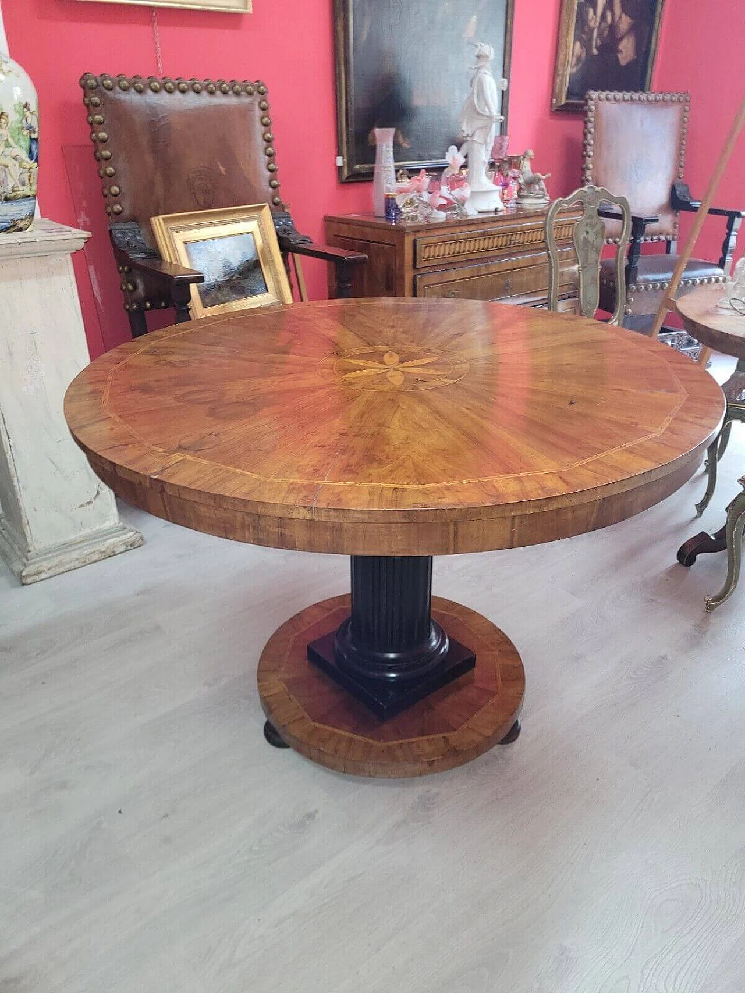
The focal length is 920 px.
> Work out how far the table base foot at pixel (405, 731) is from the camera's viewpoint.
A: 8.6 feet B: 6.0 feet C: 2.9 feet D: 4.2 feet
B
> What is the distance between the camera and the white statue at pixel (481, 130)?
A: 9.9 feet B: 53.0 feet C: 17.3 feet D: 30.3 feet
A
> Need the closer of the inlaid table top at pixel (393, 423) and the spot at (600, 21) to the camera.
A: the inlaid table top at pixel (393, 423) B: the spot at (600, 21)
A
> From where the camera sits, does the leather armchair at pixel (186, 175) lie nearer than the spot at (634, 671)?
A: No B: Yes
A
> Please tell me the depth of the clear glass vase at pixel (382, 169) as seen from the camera.
A: 17.1 feet B: 9.8 feet C: 5.6 feet
B
> Range to the spot at (156, 712)?
A: 6.4 feet B: 65.3 feet C: 30.2 feet D: 13.9 feet
A
> Report the point-to-point distance between the white statue at pixel (481, 130) and the clear glass vase at pixel (382, 169).
A: 2.3 feet B: 1.2 feet C: 4.5 feet D: 8.7 feet
B
> Length of the straight line joining the table base foot at pixel (405, 731) and the leather armchair at pixel (186, 175)?
A: 5.6 feet B: 12.2 feet
A
